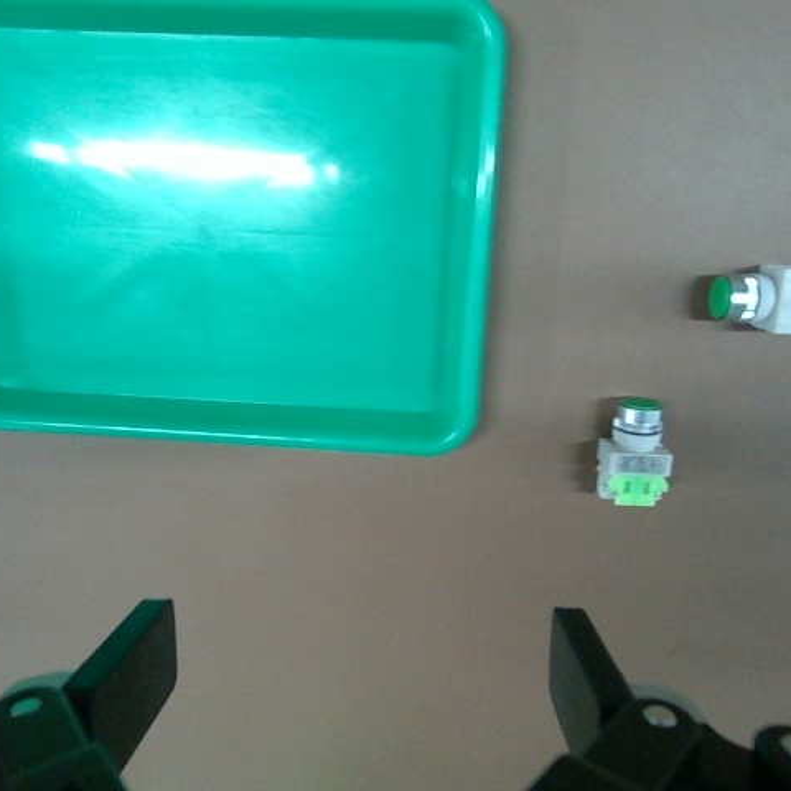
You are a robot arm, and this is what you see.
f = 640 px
- How far left or right of the fingertips is the green tray at (198, 218)? Report lengths in cm.
= 11.3 to the left
- how much further forward from the jaw tips to the green tray at (198, 218)
Report lengths in cm. Digits only.
= 23.0
